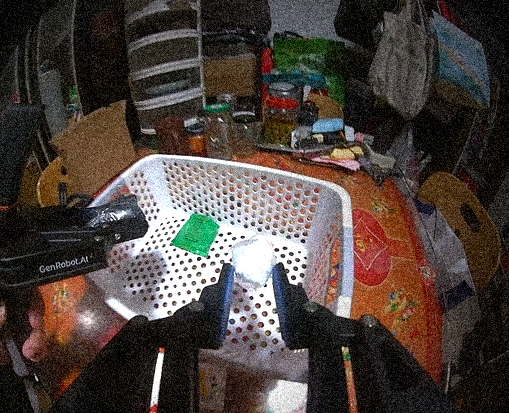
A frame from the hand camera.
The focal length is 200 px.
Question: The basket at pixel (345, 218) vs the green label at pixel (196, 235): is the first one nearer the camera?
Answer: Yes

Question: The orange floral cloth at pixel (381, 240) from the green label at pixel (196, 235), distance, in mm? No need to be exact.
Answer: Straight line: 333 mm.

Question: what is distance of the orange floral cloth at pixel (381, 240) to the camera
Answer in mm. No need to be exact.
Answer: Roughly 309 mm from the viewpoint.

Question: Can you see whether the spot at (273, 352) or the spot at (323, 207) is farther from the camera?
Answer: The spot at (323, 207), by depth.

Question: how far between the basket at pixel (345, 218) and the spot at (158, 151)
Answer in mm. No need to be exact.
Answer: roughly 578 mm

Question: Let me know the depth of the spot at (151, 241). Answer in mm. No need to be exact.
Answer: Depth: 295 mm.

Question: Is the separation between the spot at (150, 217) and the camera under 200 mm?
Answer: No

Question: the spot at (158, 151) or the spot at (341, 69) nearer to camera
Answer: Should be the spot at (158, 151).

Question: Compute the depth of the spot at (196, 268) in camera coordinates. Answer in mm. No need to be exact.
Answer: The depth is 269 mm.

